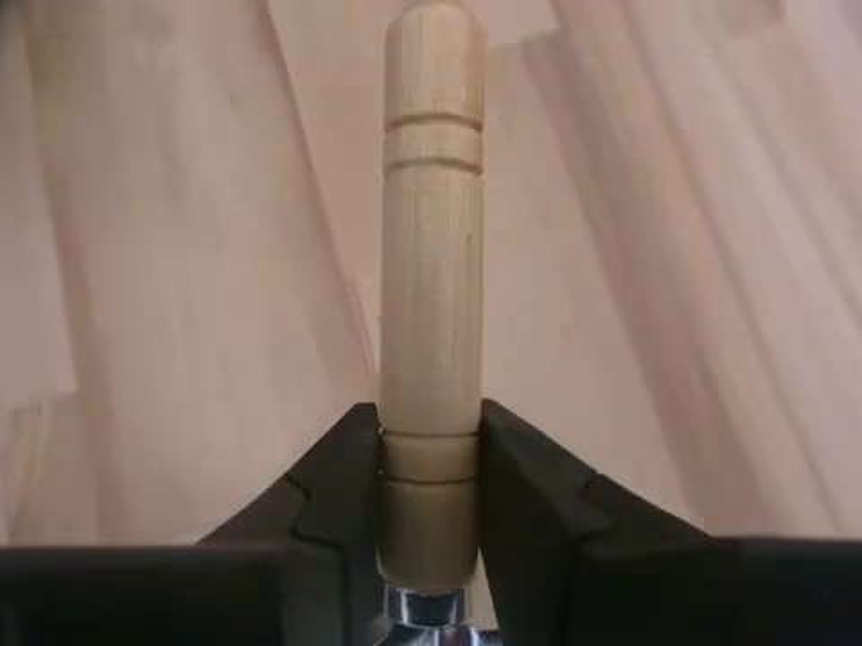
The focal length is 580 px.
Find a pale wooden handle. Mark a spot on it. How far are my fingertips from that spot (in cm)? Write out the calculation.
Where the fingertips would meet: at (425, 425), depth: about 10.9 cm
Pale wooden handle: at (435, 42), depth: about 9.7 cm
Forward = object depth - fingertip depth = 9.7 - 10.9 = -1.2 cm
Right of the fingertips: about 0.1 cm
Down from the fingertips: about -6.6 cm
Straight-line distance = sqrt(forward^2 + right^2 + down^2) = sqrt((-1.2)^2 + 0.1^2 + (-6.6)^2) = 6.7 cm
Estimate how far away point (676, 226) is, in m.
0.258
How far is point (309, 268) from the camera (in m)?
0.278
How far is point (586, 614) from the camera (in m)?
0.061
